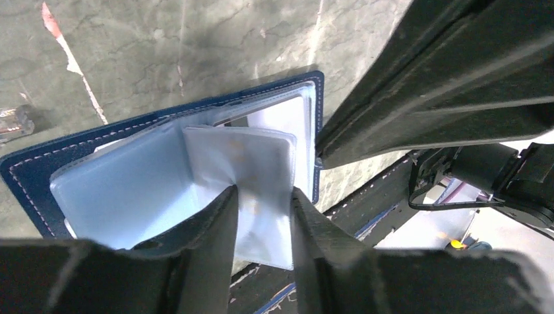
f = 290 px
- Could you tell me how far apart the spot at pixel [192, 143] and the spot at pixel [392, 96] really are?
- 91 millimetres.
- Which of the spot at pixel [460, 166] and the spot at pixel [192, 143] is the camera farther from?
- The spot at pixel [460, 166].
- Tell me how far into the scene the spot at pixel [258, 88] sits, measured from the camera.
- 157 millimetres.
